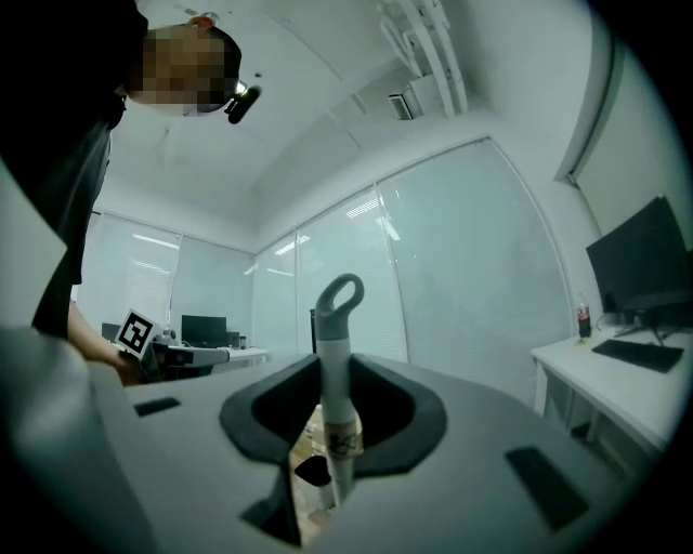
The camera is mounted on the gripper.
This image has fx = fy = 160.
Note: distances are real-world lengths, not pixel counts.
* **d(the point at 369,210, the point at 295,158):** 1.77 metres
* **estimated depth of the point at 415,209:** 1.18 metres
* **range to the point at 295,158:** 2.19 metres
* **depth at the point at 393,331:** 1.13 metres
